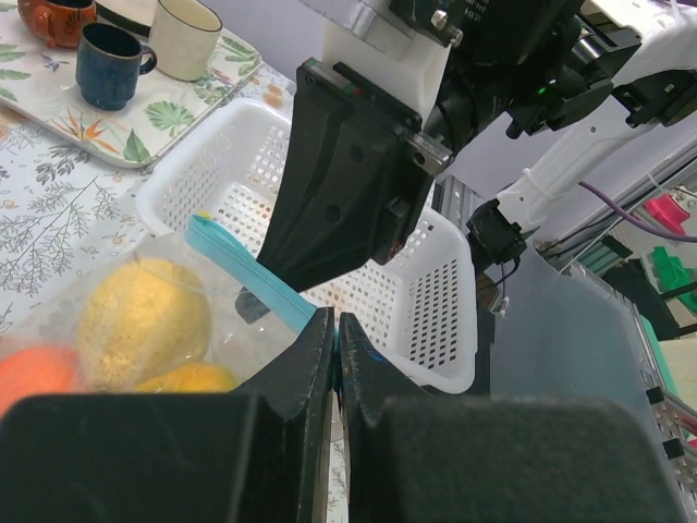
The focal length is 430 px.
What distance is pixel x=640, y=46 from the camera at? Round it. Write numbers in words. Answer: Twenty-eight centimetres
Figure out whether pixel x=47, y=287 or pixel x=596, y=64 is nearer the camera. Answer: Pixel x=596, y=64
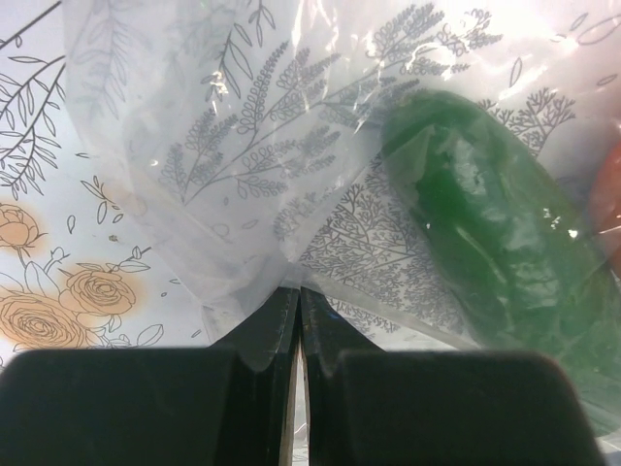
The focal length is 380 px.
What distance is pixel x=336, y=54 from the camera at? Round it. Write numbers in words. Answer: Ten centimetres
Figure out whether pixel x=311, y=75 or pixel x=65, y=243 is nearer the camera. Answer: Pixel x=311, y=75
